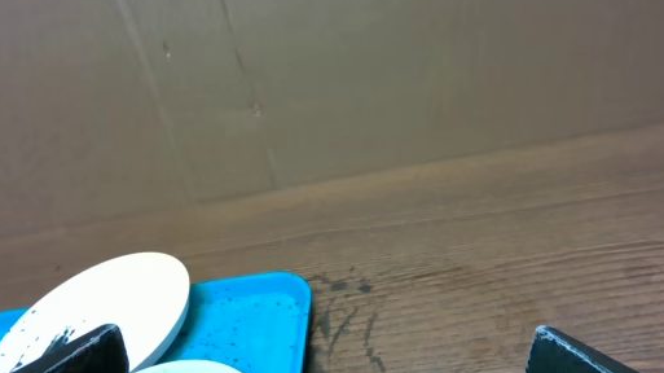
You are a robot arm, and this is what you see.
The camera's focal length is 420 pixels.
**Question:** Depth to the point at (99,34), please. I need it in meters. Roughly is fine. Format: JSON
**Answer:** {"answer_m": 0.57}

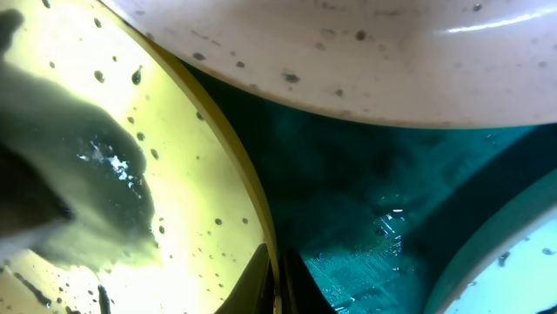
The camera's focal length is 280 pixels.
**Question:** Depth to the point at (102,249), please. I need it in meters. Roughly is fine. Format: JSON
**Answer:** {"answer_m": 0.13}

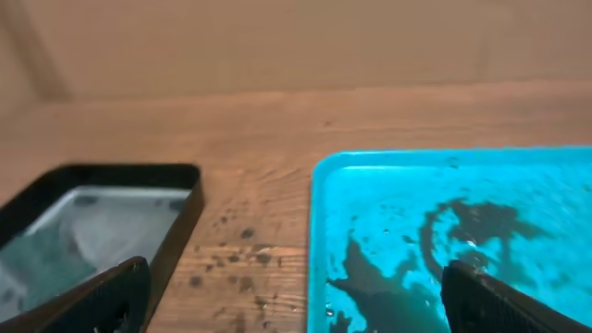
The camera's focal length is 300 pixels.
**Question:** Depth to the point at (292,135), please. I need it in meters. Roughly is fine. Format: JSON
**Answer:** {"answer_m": 0.44}

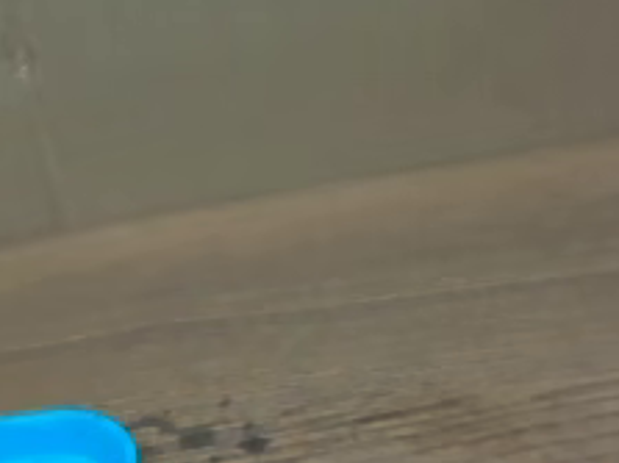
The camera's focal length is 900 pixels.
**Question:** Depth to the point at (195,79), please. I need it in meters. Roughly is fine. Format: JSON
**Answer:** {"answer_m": 0.59}

